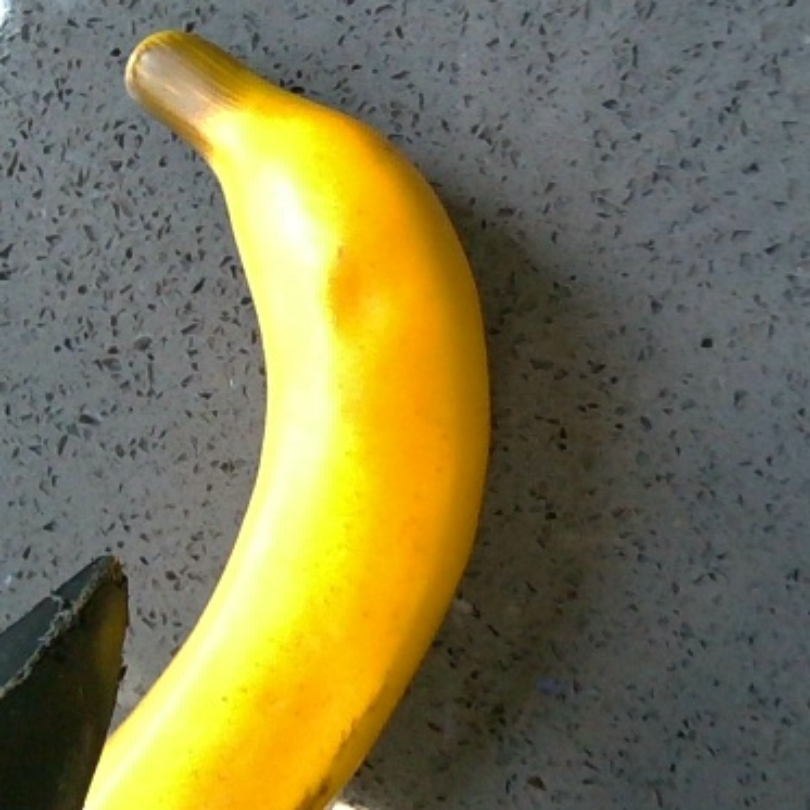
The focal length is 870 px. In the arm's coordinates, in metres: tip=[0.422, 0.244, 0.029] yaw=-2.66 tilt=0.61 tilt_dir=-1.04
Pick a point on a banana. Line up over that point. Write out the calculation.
Banana: at (272, 702)
Spot straight below the gripper: (469, 551)
Error right in the image ≈ -0.032 m
Error up in the image ≈ -0.025 m
Image right, in the arm's axes = (cos(yaw), sin(yaw)) = (cos(-2.66), sin(-2.66)) = (-0.886, -0.463)
Image up, in the arm's axes = (-sin(yaw), cos(yaw)) = (0.463, -0.886)
Move = error right × image right + error up × image up = -0.032 × (-0.886, -0.463) + (-0.025) × (0.463, -0.886) = (0.017, 0.037) m
Target = tip + move = (0.422, 0.244) + (0.017, 0.037) = (0.439, 0.281) m
Distance to move = √(0.017² + 0.037²) = 0.041 m
Lined up before the move (within 0.02 m)? 0.041 ≥ 0.02, so no
